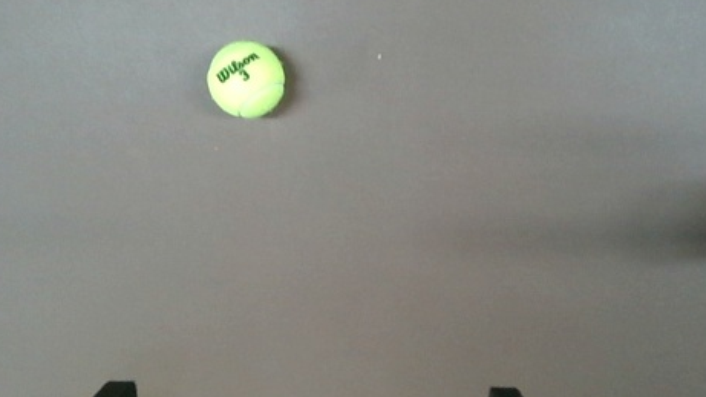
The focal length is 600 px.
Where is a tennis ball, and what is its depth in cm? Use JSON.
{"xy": [245, 77], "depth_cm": 51.6}
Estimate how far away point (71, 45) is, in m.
0.576
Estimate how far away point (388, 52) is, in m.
0.557
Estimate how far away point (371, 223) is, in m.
0.591
